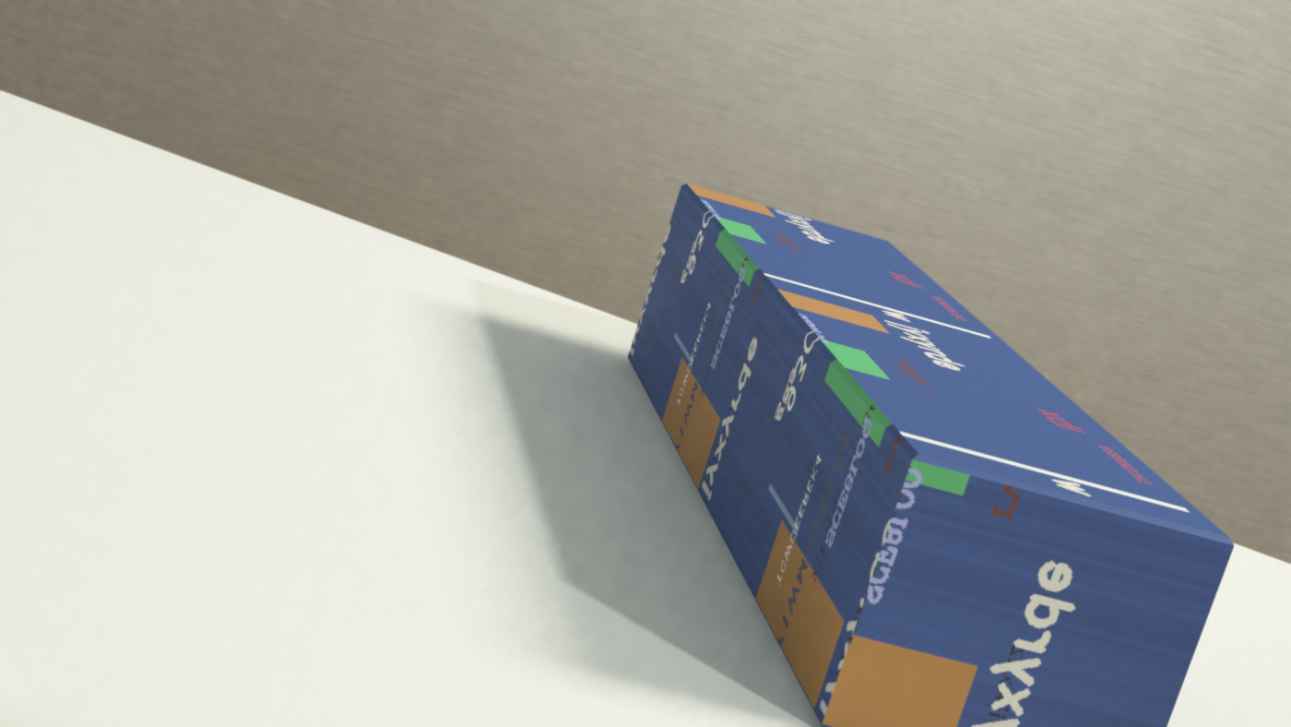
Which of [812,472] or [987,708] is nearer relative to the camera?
[987,708]

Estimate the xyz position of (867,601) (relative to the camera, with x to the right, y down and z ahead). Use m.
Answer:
(0.029, 0.031, 0.316)

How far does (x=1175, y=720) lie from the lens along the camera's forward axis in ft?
1.23

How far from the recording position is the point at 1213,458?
3.24m

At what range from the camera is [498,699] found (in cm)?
29.6

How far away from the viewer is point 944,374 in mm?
375

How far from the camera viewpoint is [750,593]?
37.2cm

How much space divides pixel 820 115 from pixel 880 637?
2815mm

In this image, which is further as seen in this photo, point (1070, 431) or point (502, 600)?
point (1070, 431)

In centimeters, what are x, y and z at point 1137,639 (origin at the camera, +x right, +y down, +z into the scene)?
(6.5, 3.7, 32.3)

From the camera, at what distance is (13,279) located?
41.9 cm

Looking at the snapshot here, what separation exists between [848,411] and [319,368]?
0.12 m

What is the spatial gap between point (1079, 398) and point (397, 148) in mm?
950

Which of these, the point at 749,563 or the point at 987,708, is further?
the point at 749,563

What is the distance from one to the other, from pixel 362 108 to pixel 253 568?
2.79 m

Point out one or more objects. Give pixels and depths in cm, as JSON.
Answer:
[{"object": "box", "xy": [913, 487], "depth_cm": 31.3}]

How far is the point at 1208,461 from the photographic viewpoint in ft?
10.63

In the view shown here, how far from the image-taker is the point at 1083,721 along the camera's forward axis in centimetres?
32.5
